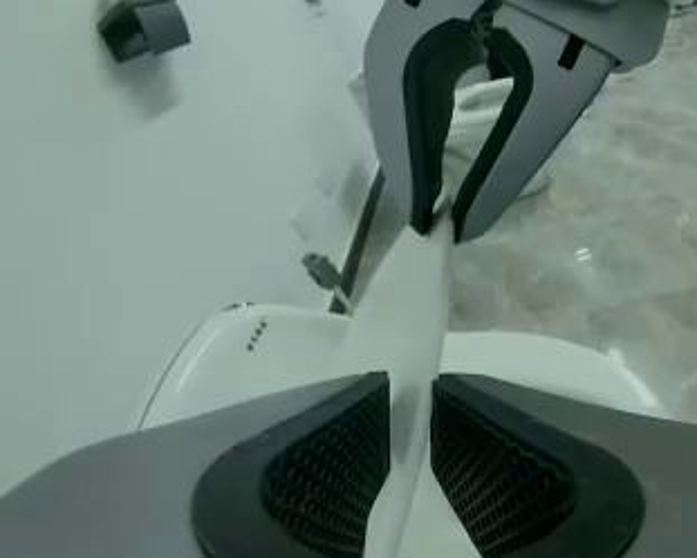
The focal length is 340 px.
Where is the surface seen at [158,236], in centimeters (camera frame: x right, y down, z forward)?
(-40.2, -7.7, 68.4)

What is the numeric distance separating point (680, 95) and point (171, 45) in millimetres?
2213

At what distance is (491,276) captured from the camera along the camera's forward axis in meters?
1.048

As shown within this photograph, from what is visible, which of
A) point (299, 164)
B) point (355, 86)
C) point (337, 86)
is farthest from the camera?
point (337, 86)

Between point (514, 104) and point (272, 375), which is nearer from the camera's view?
point (514, 104)

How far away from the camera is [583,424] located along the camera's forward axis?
0.236 ft

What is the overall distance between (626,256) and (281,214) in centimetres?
107.0

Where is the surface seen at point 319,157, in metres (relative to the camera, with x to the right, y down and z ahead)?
(-0.121, -0.464, 1.265)

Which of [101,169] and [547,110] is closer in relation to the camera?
[547,110]

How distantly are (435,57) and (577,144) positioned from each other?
1602mm

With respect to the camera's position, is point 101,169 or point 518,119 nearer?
point 518,119

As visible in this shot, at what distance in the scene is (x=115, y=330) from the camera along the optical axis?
0.590 meters

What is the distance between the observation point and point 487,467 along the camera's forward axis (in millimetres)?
87

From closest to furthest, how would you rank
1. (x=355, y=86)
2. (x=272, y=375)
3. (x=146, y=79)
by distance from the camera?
(x=272, y=375) → (x=146, y=79) → (x=355, y=86)

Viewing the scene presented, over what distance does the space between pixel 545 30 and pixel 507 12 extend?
1.6 cm

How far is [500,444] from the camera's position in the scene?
8.0cm

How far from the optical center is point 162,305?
0.682 meters

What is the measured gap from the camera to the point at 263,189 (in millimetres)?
983

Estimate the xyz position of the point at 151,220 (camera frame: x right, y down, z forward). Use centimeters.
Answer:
(-41.4, -10.7, 67.1)

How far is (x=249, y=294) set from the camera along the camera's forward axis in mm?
900

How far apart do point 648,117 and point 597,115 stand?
272mm

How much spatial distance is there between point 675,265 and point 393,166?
3.487ft

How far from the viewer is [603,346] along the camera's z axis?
723 mm
